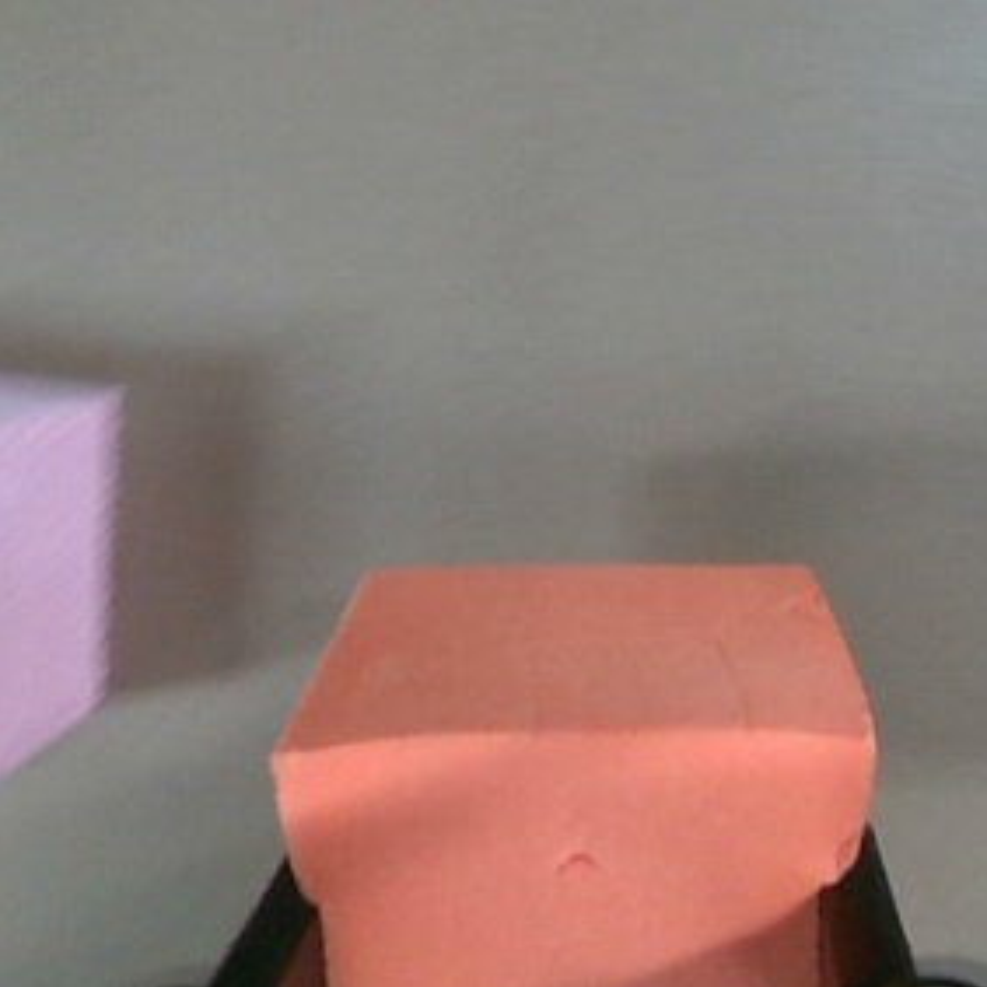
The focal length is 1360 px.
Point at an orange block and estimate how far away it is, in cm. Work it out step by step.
Position in the image: (575, 789)
Opposite edges: (313, 897), (817, 897)
Size in pixels = 817 − 313 = 504 px
Actual size ≈ 5.1 cm
Distance = focal length × actual size ÷ size in pixels = 1360 × 5.1 ÷ 504 = 13.8 cm
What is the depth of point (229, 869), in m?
0.259
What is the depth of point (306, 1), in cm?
24.2
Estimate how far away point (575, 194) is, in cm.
24.2
